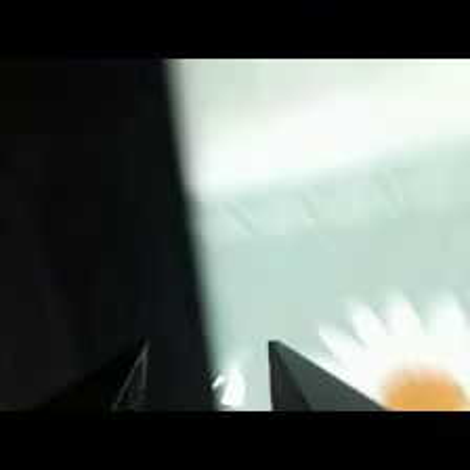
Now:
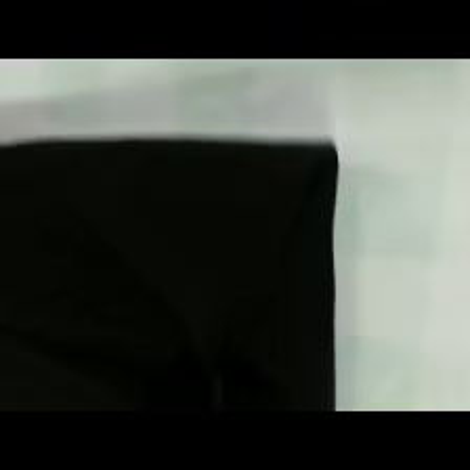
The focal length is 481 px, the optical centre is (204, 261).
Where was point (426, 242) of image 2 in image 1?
out of view
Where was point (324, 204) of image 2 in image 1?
out of view
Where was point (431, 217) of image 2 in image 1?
out of view
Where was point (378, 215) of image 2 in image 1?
out of view
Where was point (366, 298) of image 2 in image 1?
out of view
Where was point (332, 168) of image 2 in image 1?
out of view
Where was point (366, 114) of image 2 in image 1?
out of view
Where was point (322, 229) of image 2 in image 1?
out of view
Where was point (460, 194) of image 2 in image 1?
out of view
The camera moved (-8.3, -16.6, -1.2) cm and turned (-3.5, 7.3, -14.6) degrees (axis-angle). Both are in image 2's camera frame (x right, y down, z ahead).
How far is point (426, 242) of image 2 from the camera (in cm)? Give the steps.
Same point in image 1: out of view, so can't triangulate
Depth ≈ 19.7 cm
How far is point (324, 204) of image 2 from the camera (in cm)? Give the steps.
Same point in image 1: out of view, so can't triangulate
Depth ≈ 20.4 cm
